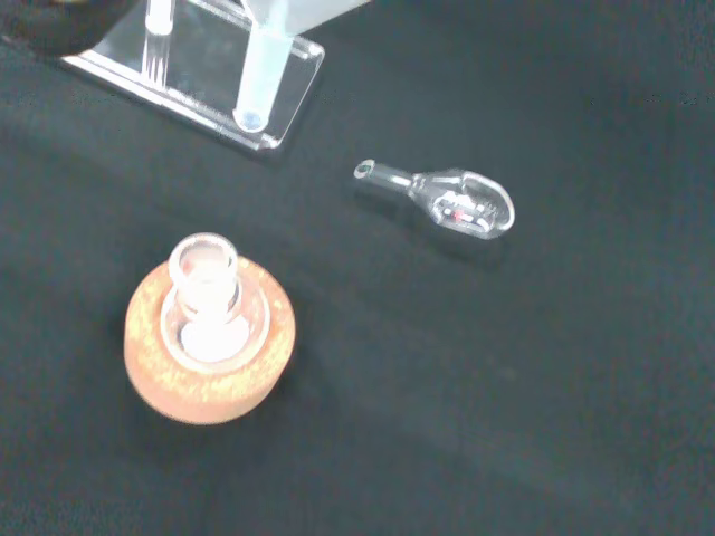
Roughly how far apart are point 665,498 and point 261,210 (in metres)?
0.288

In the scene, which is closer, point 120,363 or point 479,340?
point 120,363

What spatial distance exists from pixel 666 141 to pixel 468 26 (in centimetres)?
18.6

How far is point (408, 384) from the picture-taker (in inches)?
14.93

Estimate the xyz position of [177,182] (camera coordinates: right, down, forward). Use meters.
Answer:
(-0.105, -0.050, 0.393)

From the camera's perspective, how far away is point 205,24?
1.496 ft

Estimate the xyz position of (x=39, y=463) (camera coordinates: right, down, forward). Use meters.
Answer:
(-0.141, 0.086, 0.303)

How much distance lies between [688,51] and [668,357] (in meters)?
0.335

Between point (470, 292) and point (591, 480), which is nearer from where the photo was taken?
point (591, 480)

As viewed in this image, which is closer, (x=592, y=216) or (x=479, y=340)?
(x=479, y=340)

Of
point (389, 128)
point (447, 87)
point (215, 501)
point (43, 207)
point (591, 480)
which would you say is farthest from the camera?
point (447, 87)

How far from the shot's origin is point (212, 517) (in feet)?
1.034

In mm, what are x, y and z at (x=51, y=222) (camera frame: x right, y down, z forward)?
(-160, -24, 357)

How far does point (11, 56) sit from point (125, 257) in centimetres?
14.5

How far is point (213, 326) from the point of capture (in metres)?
0.314

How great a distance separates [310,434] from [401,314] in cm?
9.2

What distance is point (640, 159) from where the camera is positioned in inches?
21.21

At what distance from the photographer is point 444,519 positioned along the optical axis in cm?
35.0

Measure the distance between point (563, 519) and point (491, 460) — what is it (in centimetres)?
4.9

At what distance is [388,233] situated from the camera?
42.4cm

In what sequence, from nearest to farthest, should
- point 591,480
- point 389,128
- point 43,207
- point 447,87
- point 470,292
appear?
point 43,207, point 591,480, point 470,292, point 389,128, point 447,87

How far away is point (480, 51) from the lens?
1.768 feet

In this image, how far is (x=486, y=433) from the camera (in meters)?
0.381
